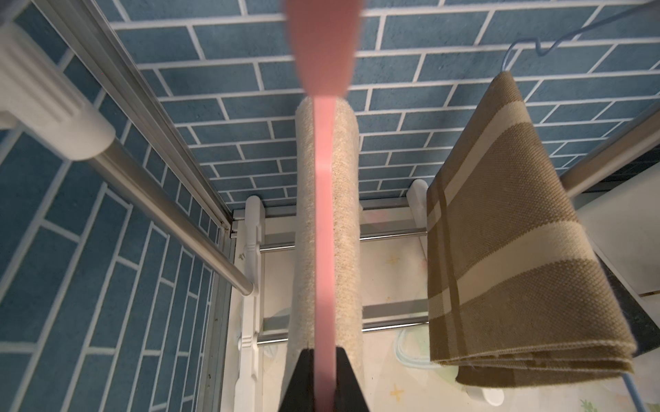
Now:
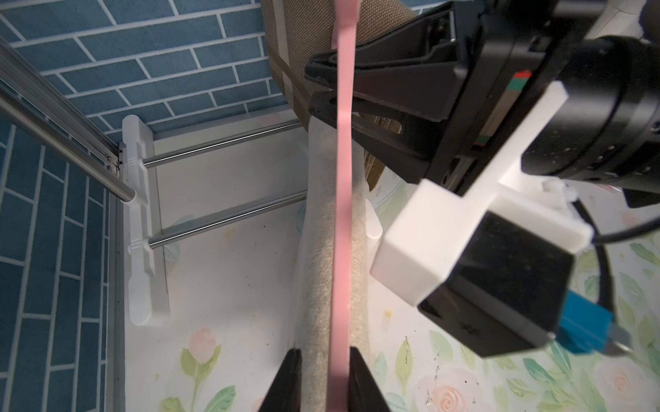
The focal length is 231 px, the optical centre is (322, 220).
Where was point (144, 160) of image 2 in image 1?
[261, 245]
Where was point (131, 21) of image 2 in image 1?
[286, 137]
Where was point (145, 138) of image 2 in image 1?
[262, 220]
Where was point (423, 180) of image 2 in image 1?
moved
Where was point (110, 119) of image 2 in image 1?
[234, 194]
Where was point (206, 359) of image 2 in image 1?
out of view
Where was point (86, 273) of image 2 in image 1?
[193, 349]
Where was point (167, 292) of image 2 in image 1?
[263, 395]
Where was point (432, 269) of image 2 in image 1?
out of view
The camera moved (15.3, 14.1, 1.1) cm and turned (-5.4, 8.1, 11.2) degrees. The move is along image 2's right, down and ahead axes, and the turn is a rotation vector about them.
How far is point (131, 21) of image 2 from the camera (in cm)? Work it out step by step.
In image 1: (286, 137)
Lens distortion: small, but non-square pixels can throw off triangulation
Depth ≈ 36.4 cm
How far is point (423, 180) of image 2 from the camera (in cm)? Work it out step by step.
In image 1: it moved, so can't triangulate
Depth ≈ 8.0 cm
